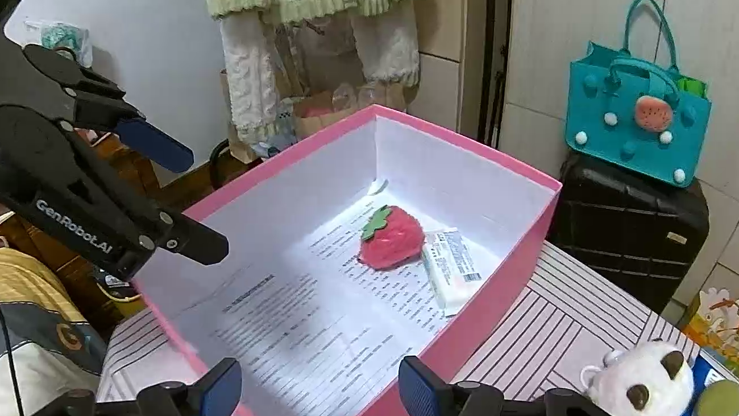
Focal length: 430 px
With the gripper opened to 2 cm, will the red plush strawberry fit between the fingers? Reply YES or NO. NO
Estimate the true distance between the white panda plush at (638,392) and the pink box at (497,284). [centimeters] 13.1 cm
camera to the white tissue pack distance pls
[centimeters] 35.1 cm
